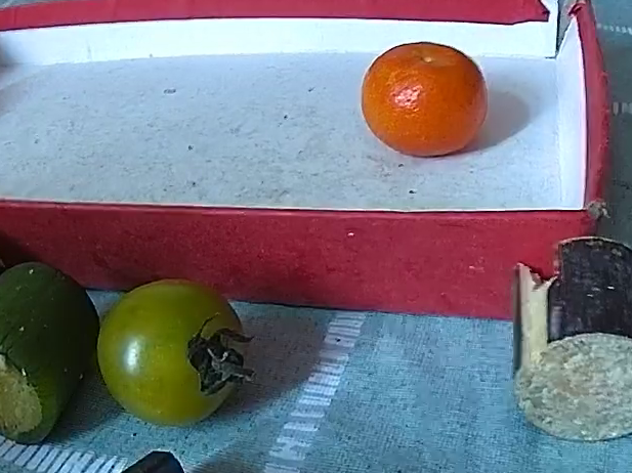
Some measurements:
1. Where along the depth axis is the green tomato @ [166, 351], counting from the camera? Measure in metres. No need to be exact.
0.16 m
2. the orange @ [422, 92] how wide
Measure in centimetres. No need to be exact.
4 cm
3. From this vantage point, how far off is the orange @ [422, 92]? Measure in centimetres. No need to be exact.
25 cm
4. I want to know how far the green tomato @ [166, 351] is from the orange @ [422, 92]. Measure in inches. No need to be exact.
5 in
